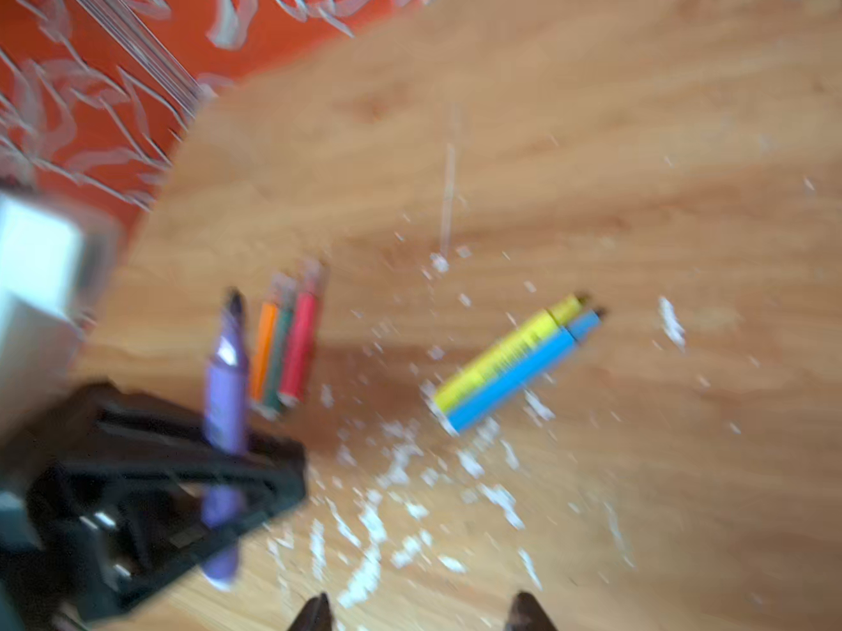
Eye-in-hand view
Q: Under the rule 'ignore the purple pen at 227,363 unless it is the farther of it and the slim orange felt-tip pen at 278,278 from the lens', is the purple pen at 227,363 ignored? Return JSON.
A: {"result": "yes"}
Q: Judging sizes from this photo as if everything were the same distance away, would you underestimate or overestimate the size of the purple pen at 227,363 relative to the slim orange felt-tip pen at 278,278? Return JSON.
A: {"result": "overestimate"}
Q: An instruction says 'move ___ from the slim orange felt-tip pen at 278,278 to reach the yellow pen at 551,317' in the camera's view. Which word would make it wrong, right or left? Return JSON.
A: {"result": "left"}
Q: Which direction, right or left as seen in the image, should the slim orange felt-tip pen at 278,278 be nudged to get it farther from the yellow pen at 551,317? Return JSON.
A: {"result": "left"}
